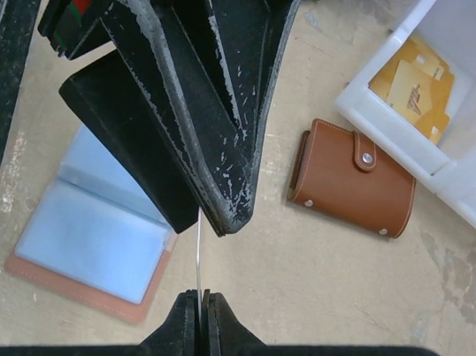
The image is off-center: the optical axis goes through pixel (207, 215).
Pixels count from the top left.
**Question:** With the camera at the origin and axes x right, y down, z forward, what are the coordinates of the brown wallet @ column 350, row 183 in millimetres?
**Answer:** [122, -27, 326]

